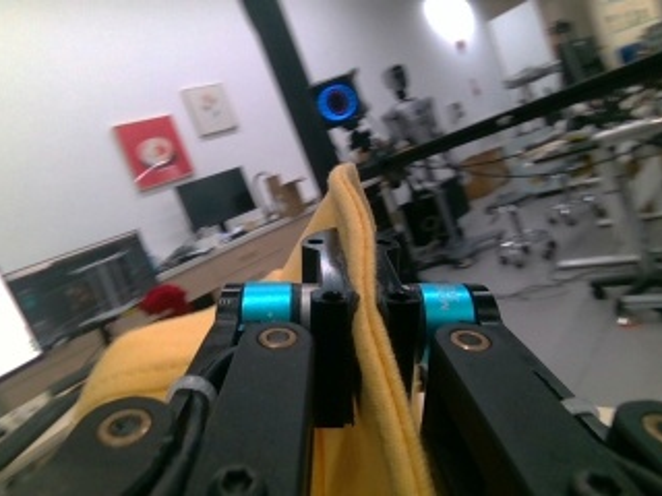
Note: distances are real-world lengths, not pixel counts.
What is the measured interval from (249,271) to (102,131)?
1444mm

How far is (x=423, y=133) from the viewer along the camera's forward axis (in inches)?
144.17

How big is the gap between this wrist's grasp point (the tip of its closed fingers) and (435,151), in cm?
119.1

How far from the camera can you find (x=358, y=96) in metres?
1.247

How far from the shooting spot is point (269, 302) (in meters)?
0.086

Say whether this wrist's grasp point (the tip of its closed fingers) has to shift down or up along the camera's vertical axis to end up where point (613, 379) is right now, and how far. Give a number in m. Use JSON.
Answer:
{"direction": "down", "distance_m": 0.487}

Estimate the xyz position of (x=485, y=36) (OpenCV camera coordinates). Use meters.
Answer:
(1.792, -2.482, 5.334)

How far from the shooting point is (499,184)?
491.1 centimetres

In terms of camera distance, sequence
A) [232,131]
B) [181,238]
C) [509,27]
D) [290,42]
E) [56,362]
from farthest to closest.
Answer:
[509,27] > [232,131] > [181,238] > [56,362] > [290,42]

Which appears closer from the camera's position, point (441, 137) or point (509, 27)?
point (441, 137)

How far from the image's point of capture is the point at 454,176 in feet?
14.844

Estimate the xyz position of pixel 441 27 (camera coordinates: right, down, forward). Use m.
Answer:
(1.245, -2.497, 5.135)

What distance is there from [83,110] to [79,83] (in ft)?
0.626

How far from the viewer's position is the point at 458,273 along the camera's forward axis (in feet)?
11.802

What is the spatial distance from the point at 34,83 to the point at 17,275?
6.067ft

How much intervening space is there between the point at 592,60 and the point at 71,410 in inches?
107.99

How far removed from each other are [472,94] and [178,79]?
3325 millimetres

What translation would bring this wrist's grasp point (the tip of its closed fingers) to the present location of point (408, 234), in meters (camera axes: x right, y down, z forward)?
(0.760, -0.141, 4.418)

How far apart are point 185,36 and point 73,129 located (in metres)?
1.286

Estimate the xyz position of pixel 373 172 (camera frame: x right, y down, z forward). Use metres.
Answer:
(0.127, -0.232, 1.385)

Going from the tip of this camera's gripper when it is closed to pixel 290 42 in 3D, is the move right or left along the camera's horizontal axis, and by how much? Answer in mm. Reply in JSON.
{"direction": "left", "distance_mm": 128}

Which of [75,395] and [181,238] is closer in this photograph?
[75,395]

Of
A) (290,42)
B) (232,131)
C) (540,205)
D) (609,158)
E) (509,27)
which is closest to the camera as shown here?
(290,42)

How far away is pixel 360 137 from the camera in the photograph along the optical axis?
52.56 inches

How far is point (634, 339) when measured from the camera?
1.942 m

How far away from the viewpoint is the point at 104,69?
10.205 feet

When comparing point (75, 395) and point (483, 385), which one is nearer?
point (483, 385)
